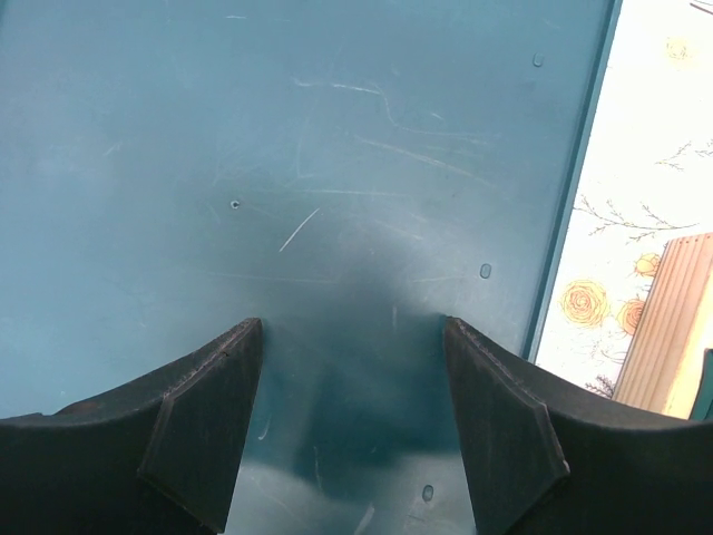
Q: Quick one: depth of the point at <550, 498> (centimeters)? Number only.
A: 6.9
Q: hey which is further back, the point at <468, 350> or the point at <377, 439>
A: point at <377, 439>
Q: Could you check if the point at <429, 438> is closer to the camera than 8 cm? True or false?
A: false
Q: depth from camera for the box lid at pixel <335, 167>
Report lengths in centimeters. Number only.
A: 15.4
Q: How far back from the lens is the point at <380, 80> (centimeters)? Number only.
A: 15.5
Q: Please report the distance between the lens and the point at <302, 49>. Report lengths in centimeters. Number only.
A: 15.5
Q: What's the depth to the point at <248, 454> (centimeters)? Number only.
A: 15.0
